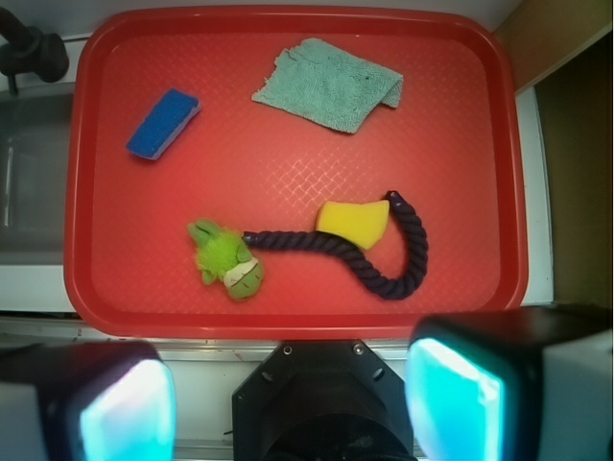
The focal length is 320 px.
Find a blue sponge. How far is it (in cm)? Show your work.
Location: (164, 123)
Edges: (137, 156), (187, 95)
Apparent span = √((187 − 137)² + (156 − 95)²) = 79 px
True span ≈ 6.8 cm
Depth = focal length × true span ÷ apparent span = 320 × 6.8 ÷ 79 = 27.5 cm
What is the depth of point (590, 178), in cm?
25.7
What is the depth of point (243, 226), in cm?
28.1
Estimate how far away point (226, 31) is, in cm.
29.5
